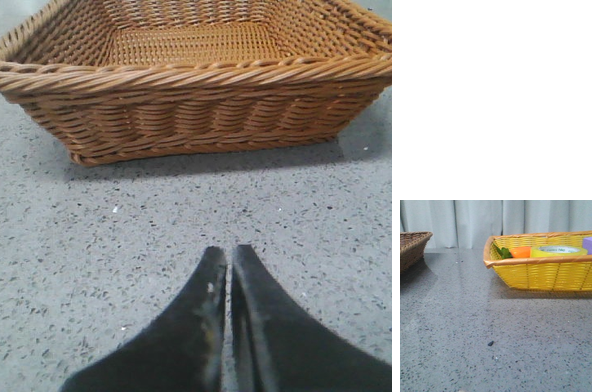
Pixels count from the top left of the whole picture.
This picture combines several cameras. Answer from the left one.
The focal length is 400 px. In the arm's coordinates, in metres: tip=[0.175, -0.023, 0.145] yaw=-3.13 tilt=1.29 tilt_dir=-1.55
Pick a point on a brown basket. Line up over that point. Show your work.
Brown basket: at (202, 77)
Spot straight below the gripper: (222, 369)
Offset right in the picture ≈ -0.012 m
Offset up in the picture ≈ 0.110 m
Picture right, in the arm's axes = (cos(yaw), sin(yaw)) = (cos(-3.13), sin(-3.13)) = (-1.000, -0.012)
Picture up, in the arm's axes = (-sin(yaw), cos(yaw)) = (0.012, -1.000)
Move = offset right · picture right + offset up · picture up = -0.012 · (-1.000, -0.012) + 0.110 · (0.012, -1.000) = (0.013, -0.110) m
Target = tip + move = (0.175, -0.023) + (0.013, -0.110) = (0.188, -0.133) m
Length of the move = √(0.013² + (-0.110)²) = 0.111 m
Lined up to begin with (within 0.02 m)? 0.111 ≥ 0.02, so no
